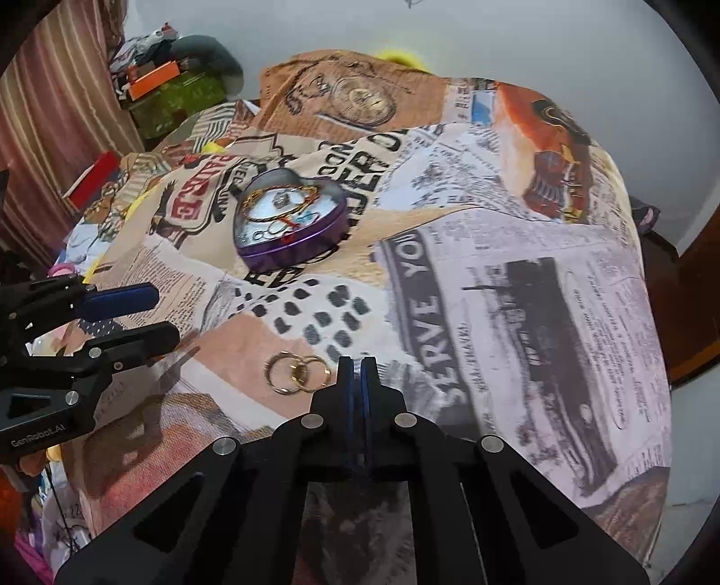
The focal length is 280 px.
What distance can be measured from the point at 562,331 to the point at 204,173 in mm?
395

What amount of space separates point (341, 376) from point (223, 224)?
22.7 centimetres

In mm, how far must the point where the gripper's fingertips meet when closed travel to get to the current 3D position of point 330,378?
13

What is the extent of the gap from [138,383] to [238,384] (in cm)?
8.1

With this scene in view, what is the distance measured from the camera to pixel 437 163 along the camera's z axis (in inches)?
10.73

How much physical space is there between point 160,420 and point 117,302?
0.07 m

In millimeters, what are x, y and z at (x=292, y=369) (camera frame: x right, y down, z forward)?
(-30, 36, 136)

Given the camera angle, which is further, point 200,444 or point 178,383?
point 178,383

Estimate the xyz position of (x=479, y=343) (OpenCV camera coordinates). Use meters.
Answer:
(0.072, 0.025, 0.143)

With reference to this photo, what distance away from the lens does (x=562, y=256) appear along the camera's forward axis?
181mm

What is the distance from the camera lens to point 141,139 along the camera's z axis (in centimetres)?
114.1

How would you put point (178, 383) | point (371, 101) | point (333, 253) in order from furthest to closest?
point (371, 101) > point (333, 253) > point (178, 383)

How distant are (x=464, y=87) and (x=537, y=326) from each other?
0.65 m

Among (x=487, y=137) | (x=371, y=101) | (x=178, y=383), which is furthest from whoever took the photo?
(x=371, y=101)

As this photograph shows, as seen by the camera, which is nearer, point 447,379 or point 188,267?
point 447,379

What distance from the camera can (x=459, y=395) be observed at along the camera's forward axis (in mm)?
123

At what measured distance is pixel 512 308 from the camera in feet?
0.52

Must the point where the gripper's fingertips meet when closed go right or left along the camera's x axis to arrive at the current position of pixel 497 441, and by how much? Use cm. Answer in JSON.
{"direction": "right", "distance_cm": 4.1}

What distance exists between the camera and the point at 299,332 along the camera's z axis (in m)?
0.15

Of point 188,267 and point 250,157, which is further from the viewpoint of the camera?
point 250,157

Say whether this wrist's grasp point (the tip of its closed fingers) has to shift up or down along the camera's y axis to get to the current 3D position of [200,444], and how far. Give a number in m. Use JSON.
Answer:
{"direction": "down", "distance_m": 0.034}

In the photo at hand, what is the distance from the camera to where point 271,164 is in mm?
294

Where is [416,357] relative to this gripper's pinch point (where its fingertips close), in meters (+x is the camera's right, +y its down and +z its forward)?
(0.032, -0.006, 0.010)

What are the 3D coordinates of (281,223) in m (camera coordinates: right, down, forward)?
(-0.057, -0.061, 0.217)

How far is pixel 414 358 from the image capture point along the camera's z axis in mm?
138

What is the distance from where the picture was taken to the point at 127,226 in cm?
30.6

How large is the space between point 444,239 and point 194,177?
0.968ft
